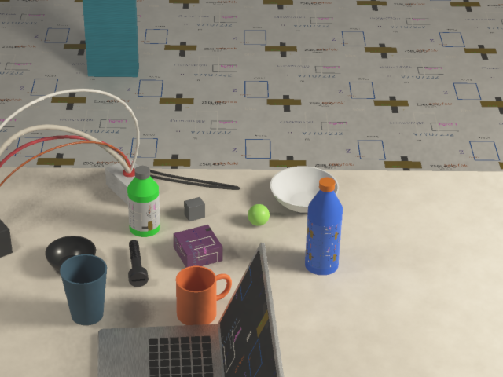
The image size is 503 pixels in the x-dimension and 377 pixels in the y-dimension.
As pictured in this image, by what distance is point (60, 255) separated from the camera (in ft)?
7.809

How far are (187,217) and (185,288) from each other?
262 millimetres

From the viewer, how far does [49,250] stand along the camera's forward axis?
2.361 m

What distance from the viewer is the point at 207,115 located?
4114 mm

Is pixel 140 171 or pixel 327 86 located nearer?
pixel 140 171

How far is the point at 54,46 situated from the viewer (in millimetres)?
4472

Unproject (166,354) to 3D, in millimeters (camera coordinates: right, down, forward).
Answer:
(-152, 296, 2154)

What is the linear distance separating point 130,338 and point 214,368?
0.559 ft

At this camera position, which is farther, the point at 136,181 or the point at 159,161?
the point at 159,161

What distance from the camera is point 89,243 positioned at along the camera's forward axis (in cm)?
237.6

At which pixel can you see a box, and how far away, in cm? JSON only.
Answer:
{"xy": [198, 247], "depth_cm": 236.2}

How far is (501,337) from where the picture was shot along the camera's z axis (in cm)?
222.5

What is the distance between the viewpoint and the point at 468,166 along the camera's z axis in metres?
3.893

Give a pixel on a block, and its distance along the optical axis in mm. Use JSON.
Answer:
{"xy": [194, 209], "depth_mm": 2474}

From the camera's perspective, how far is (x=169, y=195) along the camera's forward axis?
8.394ft

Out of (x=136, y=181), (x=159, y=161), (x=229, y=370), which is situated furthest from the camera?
(x=159, y=161)

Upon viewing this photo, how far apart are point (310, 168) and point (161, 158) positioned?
1388 mm

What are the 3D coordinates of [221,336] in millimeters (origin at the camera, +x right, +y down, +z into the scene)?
(-55, 267, 2181)

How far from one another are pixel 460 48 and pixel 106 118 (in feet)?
4.499
